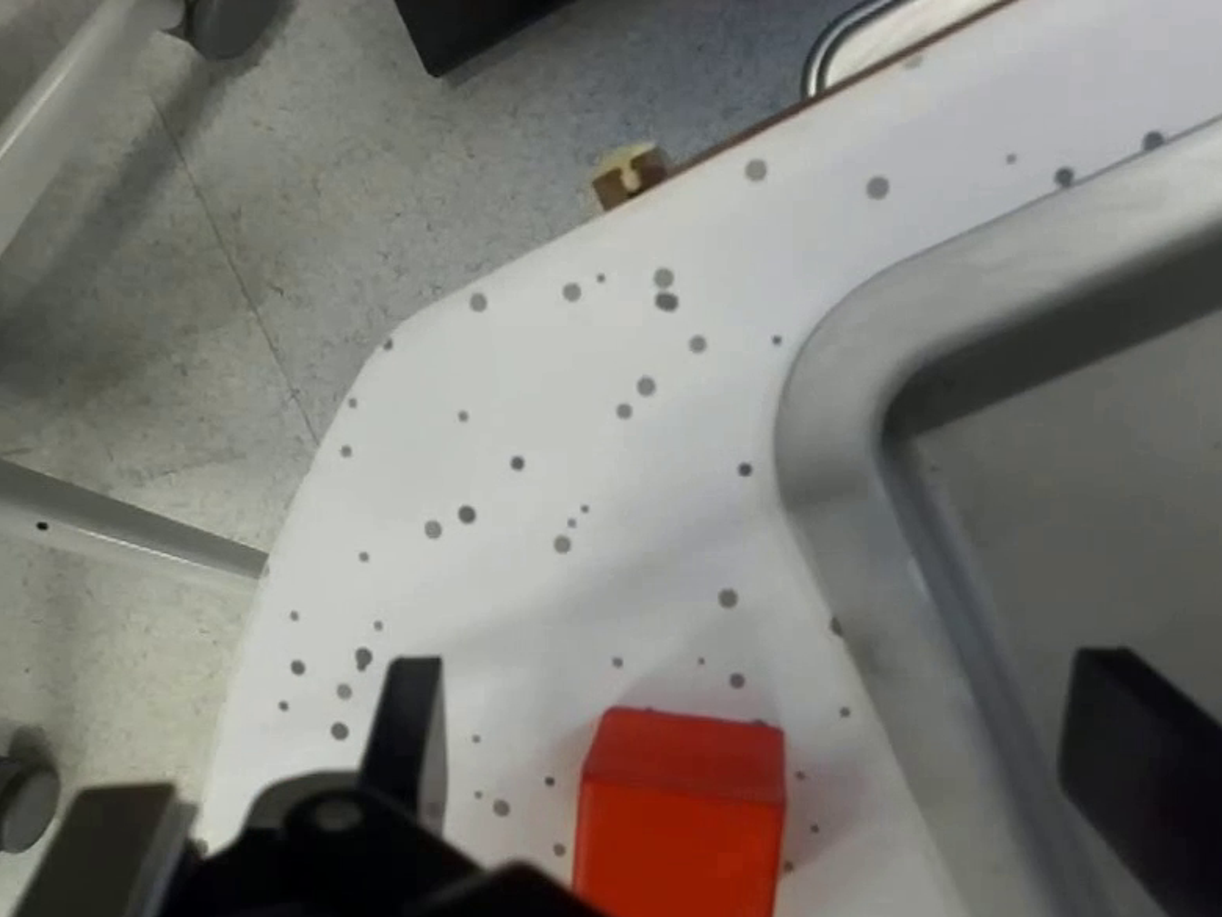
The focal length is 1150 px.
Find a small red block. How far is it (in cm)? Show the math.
Location: (677, 853)
Opposite edges: (575, 823), (782, 847)
Apparent size = √((782 − 575)² + (847 − 823)²) = 208 px
Actual size ≈ 2.8 cm
Depth = focal length × actual size / apparent size = 1150 × 2.8 / 208 = 15.5 cm
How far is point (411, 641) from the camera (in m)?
0.19
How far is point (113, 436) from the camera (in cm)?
79.6
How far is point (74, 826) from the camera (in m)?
0.11
